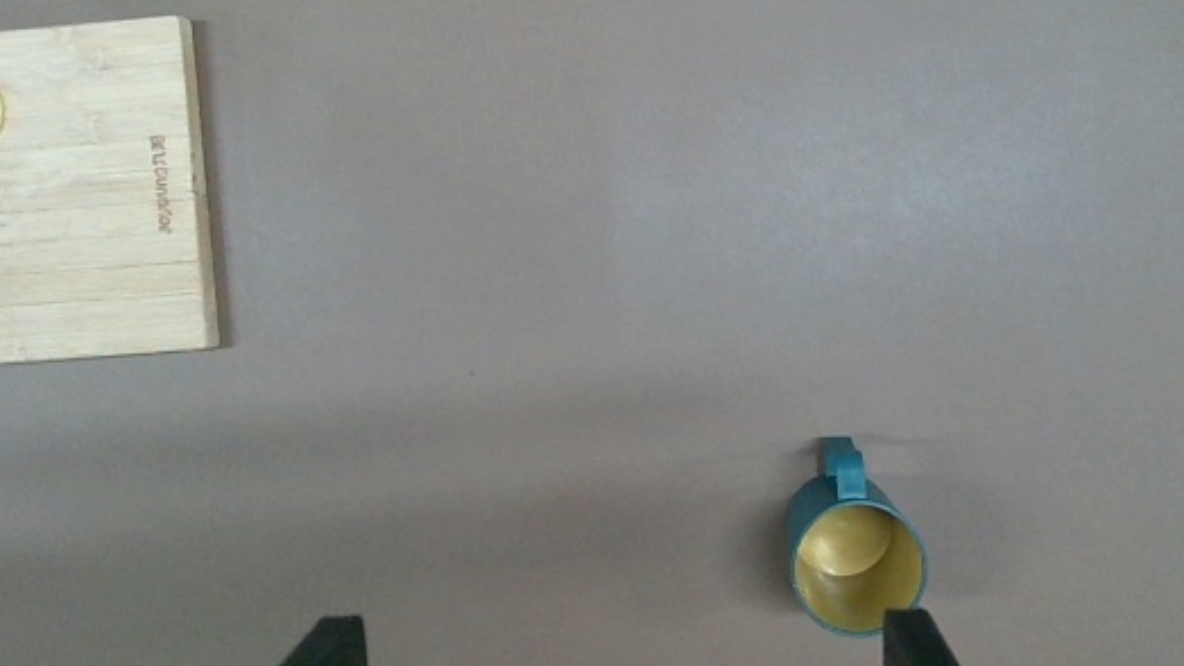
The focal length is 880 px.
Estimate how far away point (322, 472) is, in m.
0.631
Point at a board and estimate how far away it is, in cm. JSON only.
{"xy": [82, 200], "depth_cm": 62.2}
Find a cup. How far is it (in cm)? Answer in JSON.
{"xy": [856, 556], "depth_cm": 60.4}
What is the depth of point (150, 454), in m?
0.639
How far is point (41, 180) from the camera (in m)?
0.623
